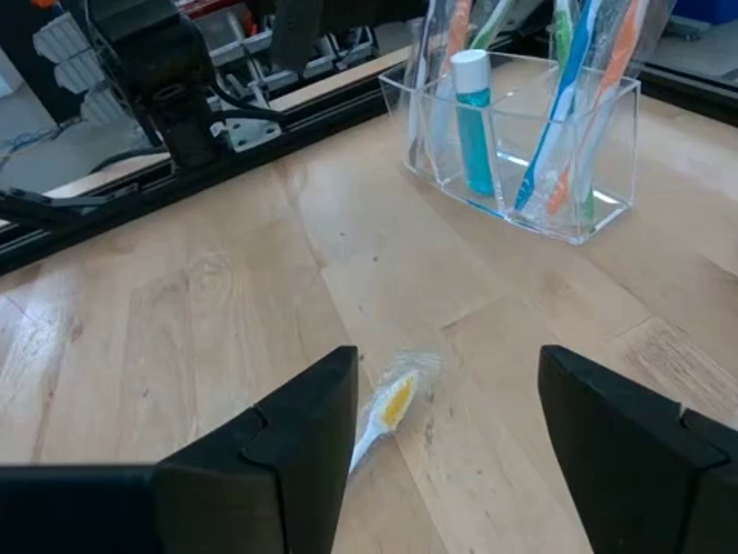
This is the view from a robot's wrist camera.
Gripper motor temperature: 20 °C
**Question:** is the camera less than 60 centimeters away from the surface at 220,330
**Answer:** yes

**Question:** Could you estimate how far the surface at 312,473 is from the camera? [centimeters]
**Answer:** 7.2 centimeters

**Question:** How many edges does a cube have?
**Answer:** 12 edges

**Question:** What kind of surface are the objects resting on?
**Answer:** They are resting on a light-coloured wooden tabletop.

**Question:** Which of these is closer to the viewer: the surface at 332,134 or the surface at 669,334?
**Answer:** the surface at 669,334

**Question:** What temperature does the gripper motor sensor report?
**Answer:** 20 °C

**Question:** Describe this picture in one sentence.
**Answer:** Two black gripper jaws are open over a wooden table where a wrapped white and yellow toothbrush lies, with a clear holder of colourful toothbrushes and a teal bottle behind it.

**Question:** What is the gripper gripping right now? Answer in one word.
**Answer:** Nothing

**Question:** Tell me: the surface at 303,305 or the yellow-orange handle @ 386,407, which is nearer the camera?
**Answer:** the yellow-orange handle @ 386,407

